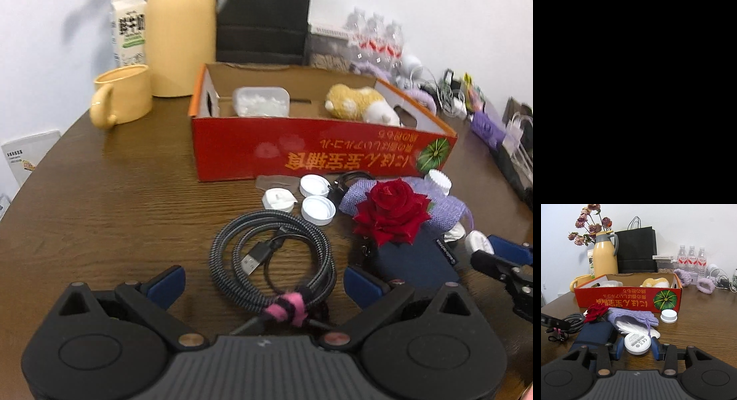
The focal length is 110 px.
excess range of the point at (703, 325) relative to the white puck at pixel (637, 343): 94 mm
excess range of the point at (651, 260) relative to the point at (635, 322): 404 mm
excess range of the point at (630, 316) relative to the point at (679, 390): 151 mm
